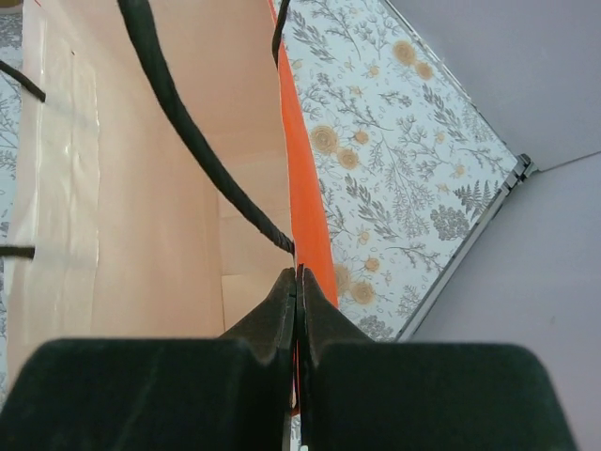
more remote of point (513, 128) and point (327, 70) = point (513, 128)
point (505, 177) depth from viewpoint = 57.9 centimeters
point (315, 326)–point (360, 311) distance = 39.5 centimeters
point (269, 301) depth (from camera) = 10.7 centimeters
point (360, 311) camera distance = 46.7 centimeters
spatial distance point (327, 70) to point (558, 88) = 32.0 centimeters
